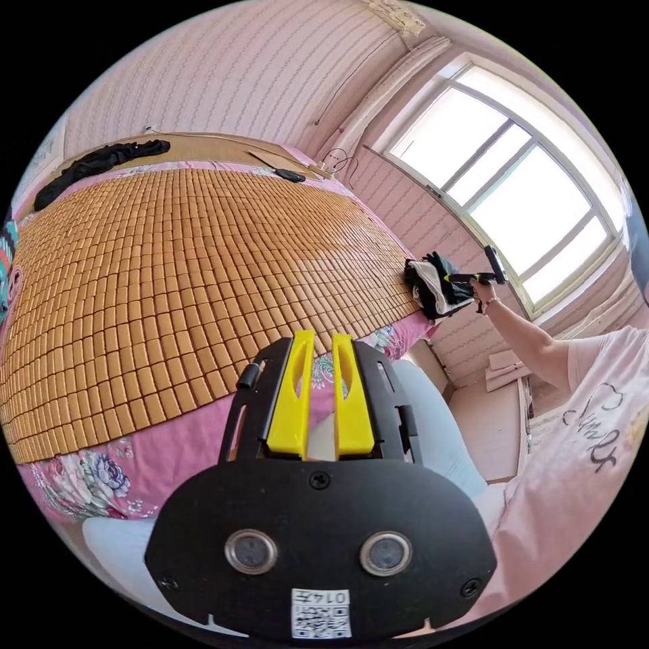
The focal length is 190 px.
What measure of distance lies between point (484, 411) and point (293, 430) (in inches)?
58.11

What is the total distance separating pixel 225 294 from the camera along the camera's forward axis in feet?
0.998

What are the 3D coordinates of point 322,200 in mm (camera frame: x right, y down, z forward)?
(-21, -595, 745)

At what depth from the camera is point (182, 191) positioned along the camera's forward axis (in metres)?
0.364

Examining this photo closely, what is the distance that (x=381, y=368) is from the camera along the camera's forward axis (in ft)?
0.308

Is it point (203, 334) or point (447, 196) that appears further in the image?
point (447, 196)

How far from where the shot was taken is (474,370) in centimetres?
130.7

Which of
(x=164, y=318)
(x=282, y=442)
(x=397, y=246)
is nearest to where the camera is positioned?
(x=282, y=442)

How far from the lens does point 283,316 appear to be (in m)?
0.343

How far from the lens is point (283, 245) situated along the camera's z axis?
0.447m

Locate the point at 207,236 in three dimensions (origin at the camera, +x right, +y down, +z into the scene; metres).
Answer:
(-0.271, -0.214, 0.349)

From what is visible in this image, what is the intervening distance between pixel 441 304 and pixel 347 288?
357mm

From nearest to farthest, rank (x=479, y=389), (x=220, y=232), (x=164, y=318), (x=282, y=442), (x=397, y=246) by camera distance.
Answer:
(x=282, y=442), (x=164, y=318), (x=220, y=232), (x=397, y=246), (x=479, y=389)

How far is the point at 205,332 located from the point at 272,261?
0.726ft

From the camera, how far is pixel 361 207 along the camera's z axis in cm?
98.5

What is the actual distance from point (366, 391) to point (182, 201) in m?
0.615

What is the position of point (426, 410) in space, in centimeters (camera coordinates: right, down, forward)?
(18.8, 14.7, 31.1)

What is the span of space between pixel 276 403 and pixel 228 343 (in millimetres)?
231

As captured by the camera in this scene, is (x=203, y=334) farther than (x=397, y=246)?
No

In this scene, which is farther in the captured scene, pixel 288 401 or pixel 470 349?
pixel 470 349

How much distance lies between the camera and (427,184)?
1.155 meters

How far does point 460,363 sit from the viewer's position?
140.0 centimetres

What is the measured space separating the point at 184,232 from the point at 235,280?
7.51 inches
